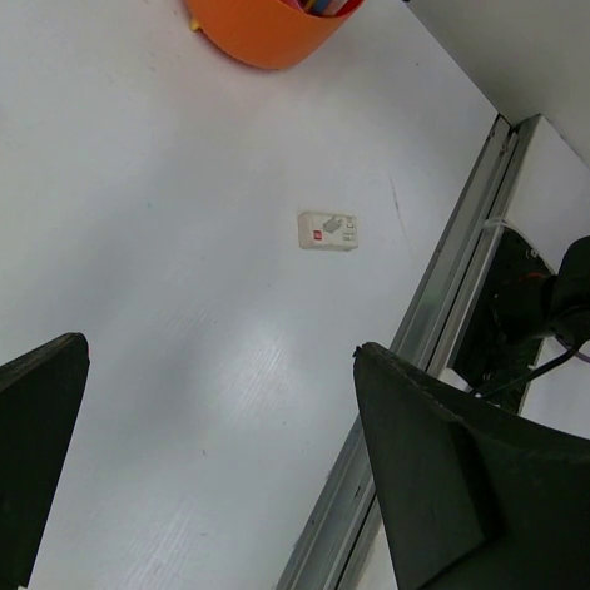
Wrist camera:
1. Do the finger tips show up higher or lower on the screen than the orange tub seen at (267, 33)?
Lower
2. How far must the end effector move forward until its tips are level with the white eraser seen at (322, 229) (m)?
Approximately 0.242 m
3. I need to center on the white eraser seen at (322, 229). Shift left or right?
Right
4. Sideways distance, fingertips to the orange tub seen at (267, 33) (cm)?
Right by 2.7 cm
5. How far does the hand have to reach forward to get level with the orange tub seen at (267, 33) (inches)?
Approximately 12.8 in
